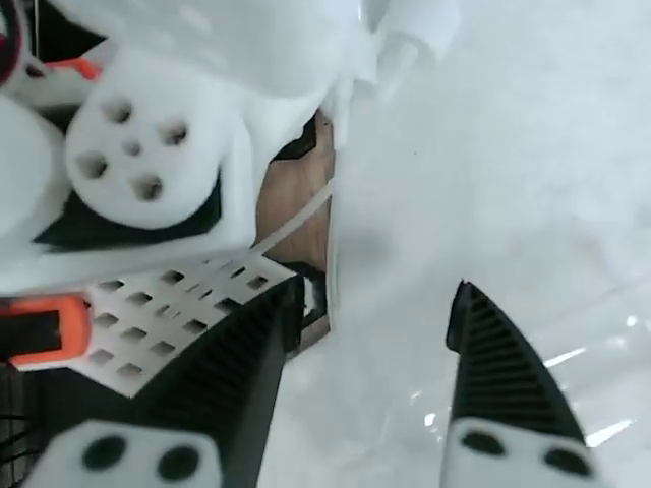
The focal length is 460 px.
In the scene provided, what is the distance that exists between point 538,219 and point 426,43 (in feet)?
0.240

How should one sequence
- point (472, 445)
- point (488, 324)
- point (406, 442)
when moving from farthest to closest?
point (406, 442) → point (488, 324) → point (472, 445)

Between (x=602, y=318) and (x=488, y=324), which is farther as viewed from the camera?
(x=602, y=318)

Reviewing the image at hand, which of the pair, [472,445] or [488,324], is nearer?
[472,445]

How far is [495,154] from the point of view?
160mm

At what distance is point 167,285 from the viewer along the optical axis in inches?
5.32

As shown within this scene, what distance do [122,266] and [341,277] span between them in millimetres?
77

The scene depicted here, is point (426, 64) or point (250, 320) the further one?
point (426, 64)

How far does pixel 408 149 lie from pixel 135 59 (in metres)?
0.098

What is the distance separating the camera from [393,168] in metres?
0.160

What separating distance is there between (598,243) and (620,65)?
65 millimetres

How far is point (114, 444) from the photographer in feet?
0.243

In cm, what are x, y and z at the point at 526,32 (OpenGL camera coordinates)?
(6.8, 7.6, -16.4)

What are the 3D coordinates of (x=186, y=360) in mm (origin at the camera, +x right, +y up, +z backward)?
(-32, -25, -99)

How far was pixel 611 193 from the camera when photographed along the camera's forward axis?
15.9cm

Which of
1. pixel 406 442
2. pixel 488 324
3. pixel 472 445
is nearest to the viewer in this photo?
pixel 472 445

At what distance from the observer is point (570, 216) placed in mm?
158

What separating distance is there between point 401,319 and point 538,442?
0.079m

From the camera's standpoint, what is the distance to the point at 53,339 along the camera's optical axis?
128 mm

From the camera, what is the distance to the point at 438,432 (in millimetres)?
154

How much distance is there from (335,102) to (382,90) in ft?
0.057

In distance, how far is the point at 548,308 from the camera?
15.6cm

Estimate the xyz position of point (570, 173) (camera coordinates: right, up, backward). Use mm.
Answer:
(81, 25, -159)
